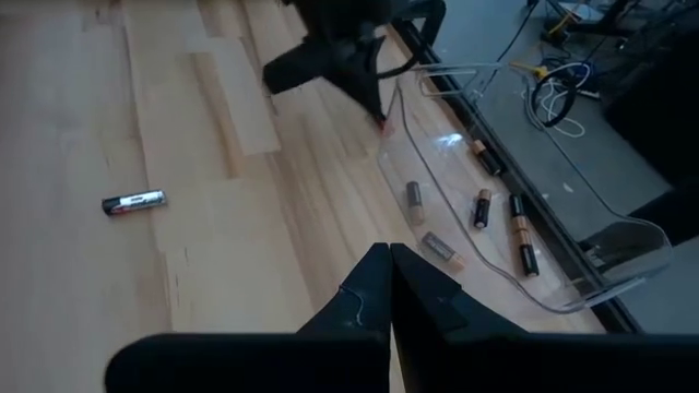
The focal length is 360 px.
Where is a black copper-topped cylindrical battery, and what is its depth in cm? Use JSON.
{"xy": [486, 158], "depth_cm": 43.8}
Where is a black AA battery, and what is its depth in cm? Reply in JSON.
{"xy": [482, 214], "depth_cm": 39.1}
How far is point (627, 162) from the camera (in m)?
1.945
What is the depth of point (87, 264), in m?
0.283
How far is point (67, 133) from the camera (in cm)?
34.3
